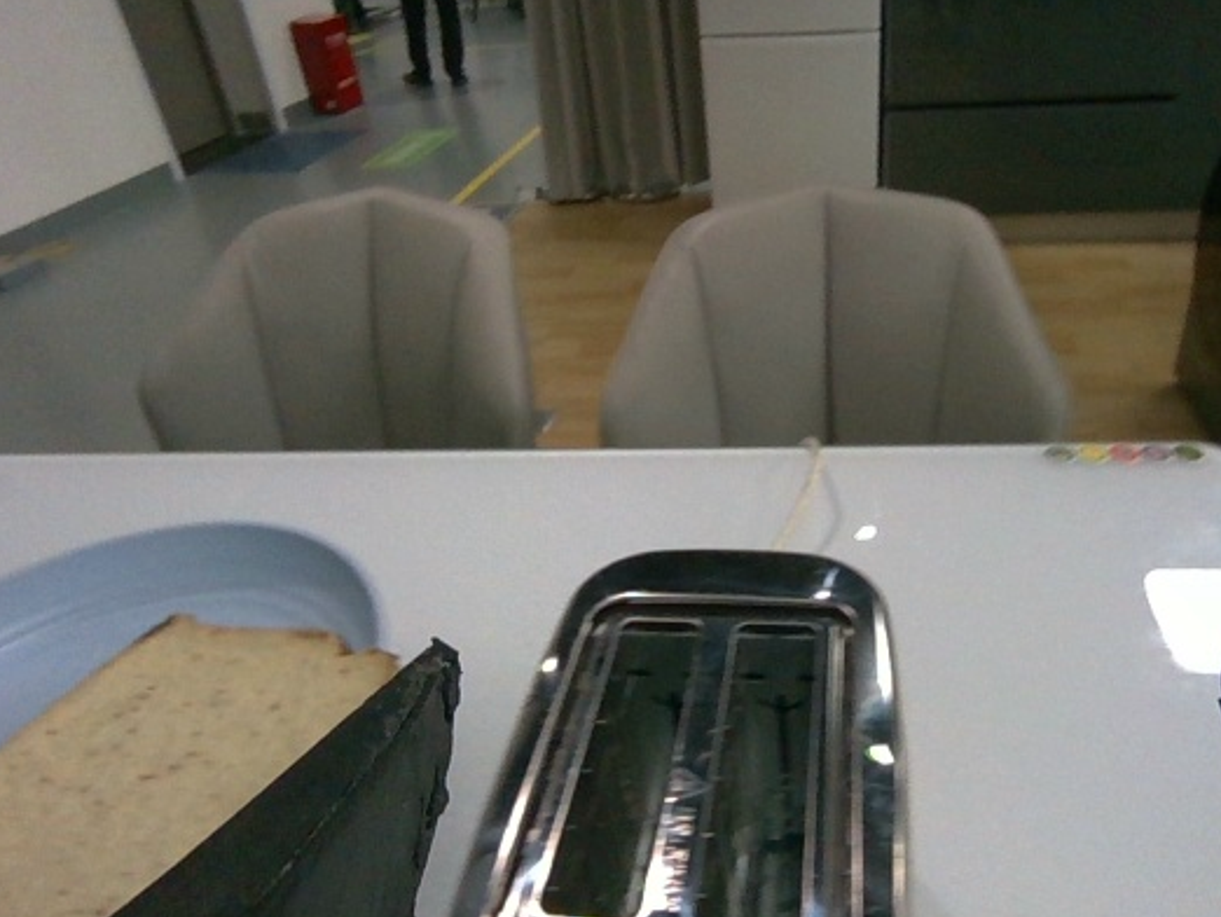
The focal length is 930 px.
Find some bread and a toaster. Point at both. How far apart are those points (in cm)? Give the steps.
Bread: pixel (150, 754), depth: about 25.9 cm
Toaster: pixel (691, 833), depth: about 33.4 cm
Difference in the image plane: about 15.8 cm
Depth difference = 33.4 - 25.9 = 7.5 cm
Distance = sqrt(difference in the image plane^2 + depth difference^2) = sqrt(15.8^2 + 7.5^2) = 17.5 cm
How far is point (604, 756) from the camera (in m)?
0.37
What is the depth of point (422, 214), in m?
1.10
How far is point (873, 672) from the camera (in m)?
0.39
